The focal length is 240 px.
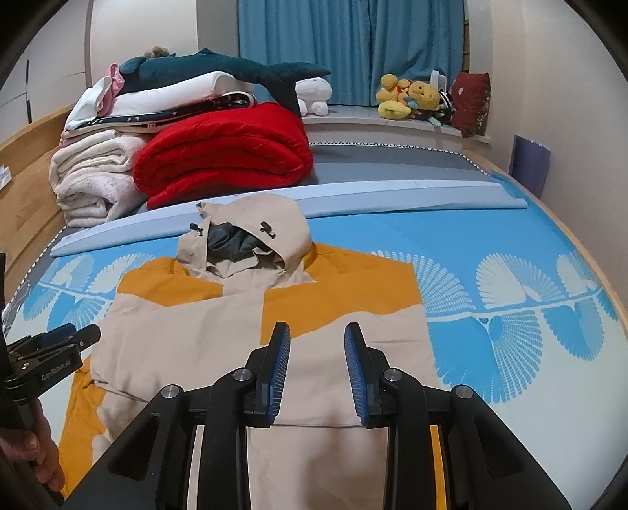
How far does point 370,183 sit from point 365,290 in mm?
404

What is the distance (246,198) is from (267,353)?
21.40 inches

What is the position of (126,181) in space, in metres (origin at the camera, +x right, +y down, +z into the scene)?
(-0.621, -0.251, 0.602)

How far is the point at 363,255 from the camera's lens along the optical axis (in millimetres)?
434

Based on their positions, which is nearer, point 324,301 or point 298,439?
point 298,439

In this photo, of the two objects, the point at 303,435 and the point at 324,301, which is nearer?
the point at 303,435

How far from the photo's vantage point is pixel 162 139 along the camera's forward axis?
1.691ft

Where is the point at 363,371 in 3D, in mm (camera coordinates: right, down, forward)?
(18, 43, 80)

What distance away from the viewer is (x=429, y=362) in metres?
0.257

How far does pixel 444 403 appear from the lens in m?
0.062

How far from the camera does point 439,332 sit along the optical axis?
312mm

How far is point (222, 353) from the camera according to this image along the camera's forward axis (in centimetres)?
29.0

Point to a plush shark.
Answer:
(219, 62)

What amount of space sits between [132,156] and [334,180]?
68.0cm

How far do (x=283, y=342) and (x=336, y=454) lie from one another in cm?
20.3

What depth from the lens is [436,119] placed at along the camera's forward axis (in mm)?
1000

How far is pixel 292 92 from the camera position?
2.271ft

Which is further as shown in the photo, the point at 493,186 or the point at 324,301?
the point at 493,186
